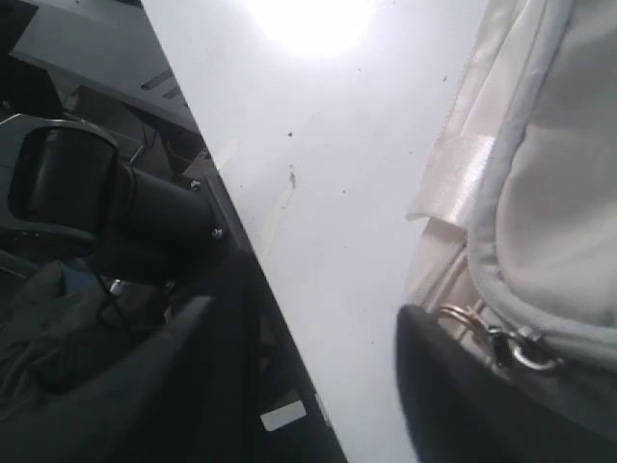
In this photo, of the spot at 335,435 and the spot at 410,387, the one closer to the camera is the spot at 410,387.
From where the picture was taken, the spot at 379,33 is about 17 inches away.
Of the two, the spot at 206,52 and the spot at 261,110, the farther is the spot at 206,52.
The camera's distance to the spot at 166,348 comes out to 4 inches.
